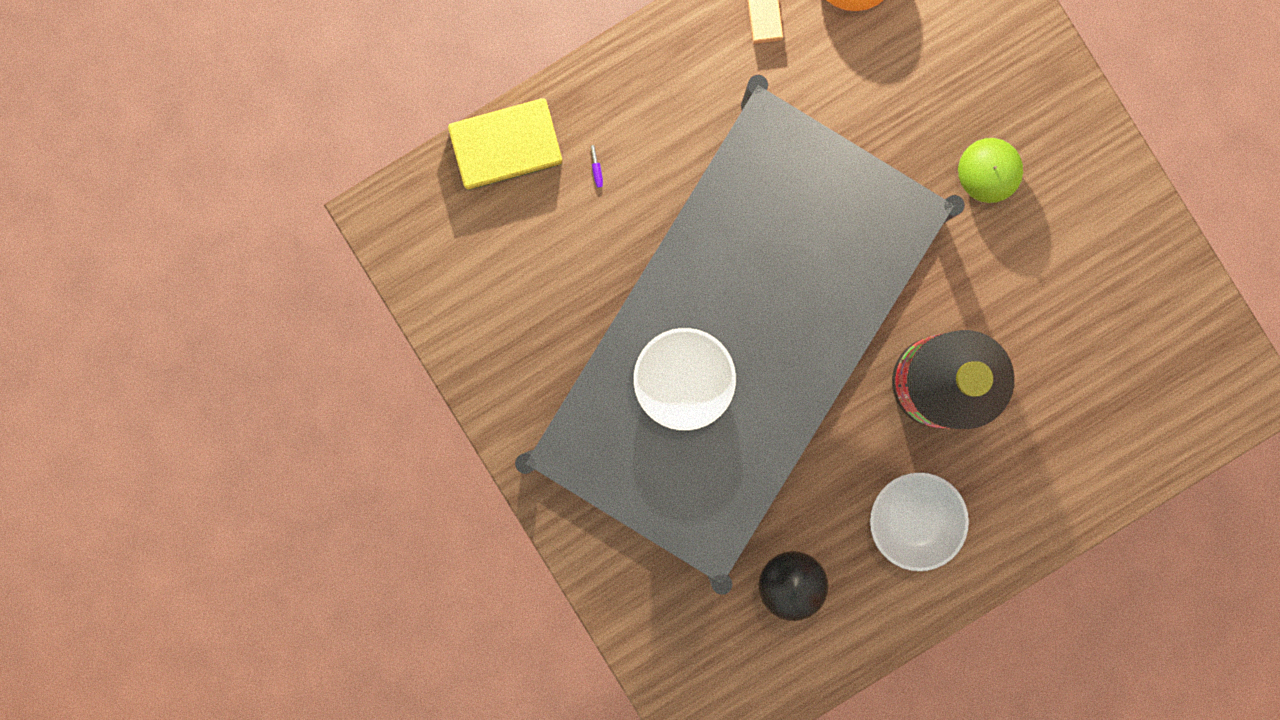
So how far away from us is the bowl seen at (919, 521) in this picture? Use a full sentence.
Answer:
From the viewpoint of this photo, the bowl seen at (919, 521) is 9 feet away.
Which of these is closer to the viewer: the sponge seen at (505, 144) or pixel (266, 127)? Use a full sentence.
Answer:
Between the sponge seen at (505, 144) and pixel (266, 127), the one that comes first in depth is the sponge seen at (505, 144).
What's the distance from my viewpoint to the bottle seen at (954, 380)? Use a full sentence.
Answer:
From the look of it, the bottle seen at (954, 380) is 8 feet from the camera.
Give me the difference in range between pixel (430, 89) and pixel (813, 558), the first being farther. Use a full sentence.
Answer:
Compared with pixel (813, 558), pixel (430, 89) is farther from the lens by 3 feet.
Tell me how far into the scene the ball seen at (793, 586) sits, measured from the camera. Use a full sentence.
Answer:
The distance from the camera to the ball seen at (793, 586) is 9 feet.
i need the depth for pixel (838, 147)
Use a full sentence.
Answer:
The range from the camera to pixel (838, 147) is 8 feet.
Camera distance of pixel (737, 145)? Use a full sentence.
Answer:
The camera sees pixel (737, 145) at a depth of 8 feet.
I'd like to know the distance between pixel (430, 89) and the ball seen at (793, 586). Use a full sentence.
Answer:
The 3D distance between pixel (430, 89) and the ball seen at (793, 586) comes to 4 feet.
